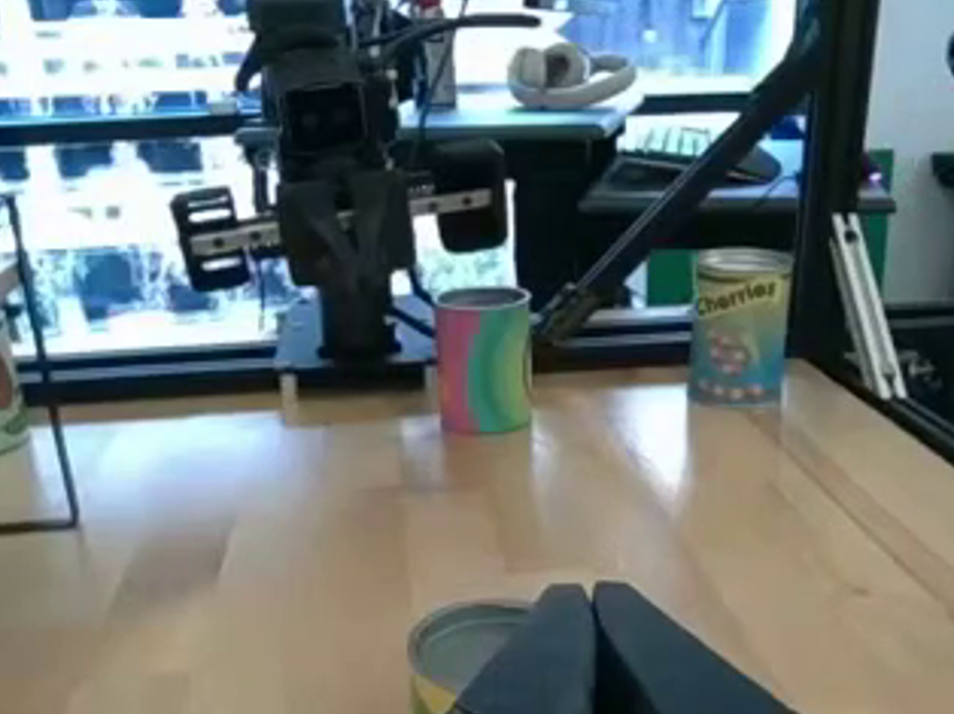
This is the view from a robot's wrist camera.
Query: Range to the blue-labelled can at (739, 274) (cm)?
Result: Roughly 65.6 cm.
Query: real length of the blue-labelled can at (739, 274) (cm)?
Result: Roughly 10.4 cm.
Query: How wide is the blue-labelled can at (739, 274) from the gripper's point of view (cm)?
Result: Roughly 6.0 cm.
